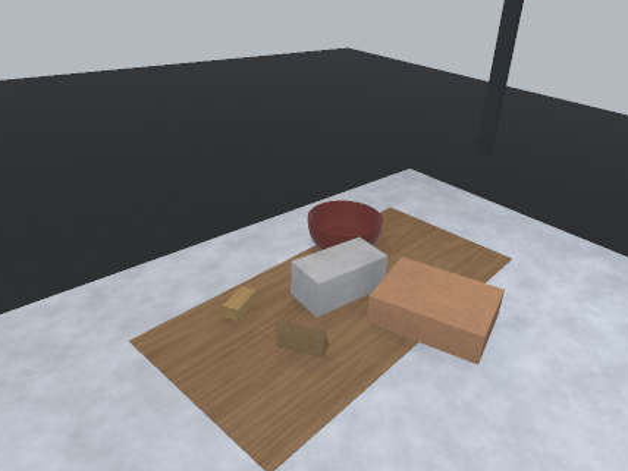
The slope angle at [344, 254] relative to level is 0°.
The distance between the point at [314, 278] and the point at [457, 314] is 0.225 m.
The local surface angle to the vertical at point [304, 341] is 0°.
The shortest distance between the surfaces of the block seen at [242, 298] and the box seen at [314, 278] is 0.060 m.
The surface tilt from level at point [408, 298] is 0°.
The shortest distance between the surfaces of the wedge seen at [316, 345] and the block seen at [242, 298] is 0.077 m.
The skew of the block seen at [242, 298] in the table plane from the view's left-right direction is 67°.
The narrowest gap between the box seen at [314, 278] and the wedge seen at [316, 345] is 0.051 m.
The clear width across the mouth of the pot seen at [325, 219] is 0.142 m.
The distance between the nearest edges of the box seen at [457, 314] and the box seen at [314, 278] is 0.014 m.
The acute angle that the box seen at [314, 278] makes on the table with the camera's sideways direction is 35°.
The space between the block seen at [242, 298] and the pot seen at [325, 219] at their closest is 0.175 m.
